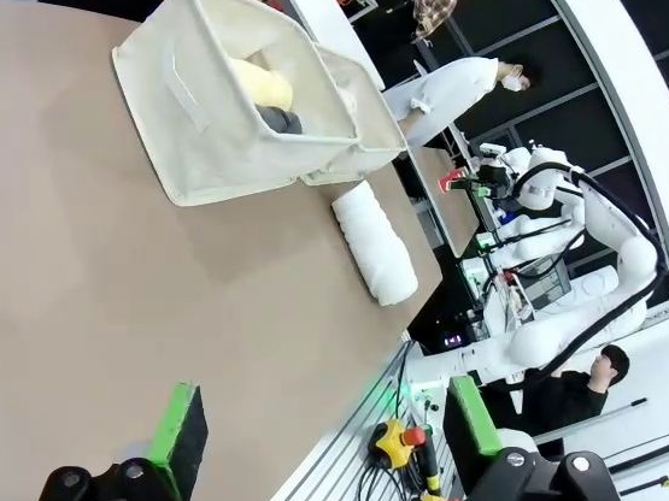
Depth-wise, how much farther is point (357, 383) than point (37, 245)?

0.32 metres

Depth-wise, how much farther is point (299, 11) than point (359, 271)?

0.44 metres

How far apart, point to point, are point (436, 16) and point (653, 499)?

3.51 metres

